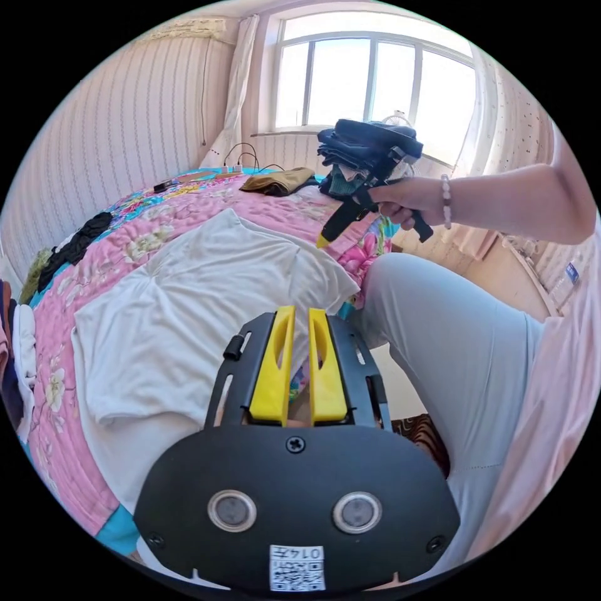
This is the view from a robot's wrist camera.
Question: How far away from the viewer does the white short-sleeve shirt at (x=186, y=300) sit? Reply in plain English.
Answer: Around 257 millimeters.

